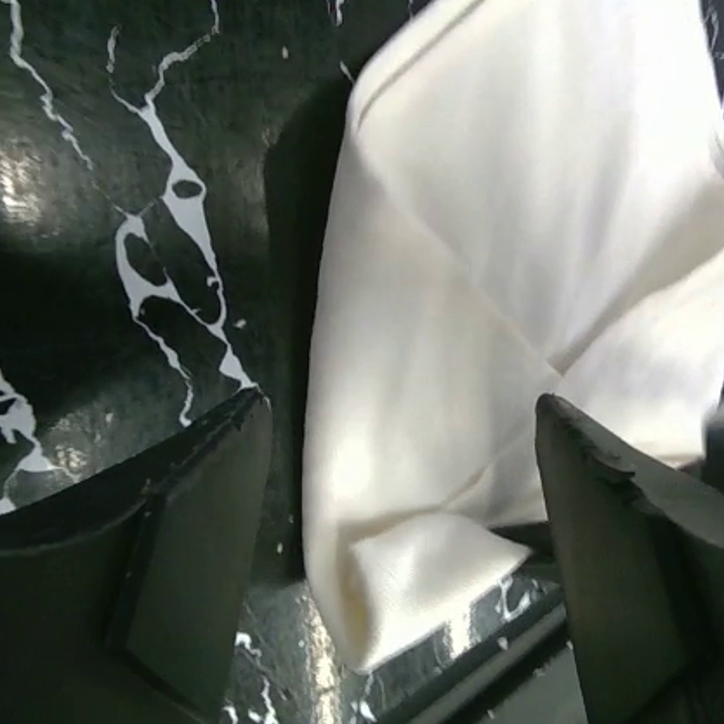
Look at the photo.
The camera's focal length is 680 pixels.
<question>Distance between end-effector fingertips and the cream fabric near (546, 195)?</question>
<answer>134 mm, roughly.</answer>
